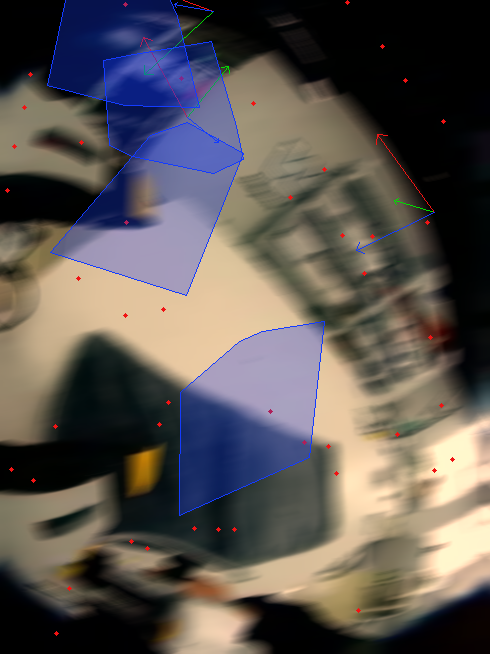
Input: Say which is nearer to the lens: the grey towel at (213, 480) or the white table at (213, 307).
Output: the grey towel
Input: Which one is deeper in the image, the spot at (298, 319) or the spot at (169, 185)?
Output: the spot at (169, 185)
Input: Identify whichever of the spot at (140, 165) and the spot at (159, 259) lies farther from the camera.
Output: the spot at (140, 165)
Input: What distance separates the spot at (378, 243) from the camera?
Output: about 92.7 inches
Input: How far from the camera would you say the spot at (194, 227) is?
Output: about 28.4 inches
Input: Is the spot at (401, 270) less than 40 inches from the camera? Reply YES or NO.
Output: NO
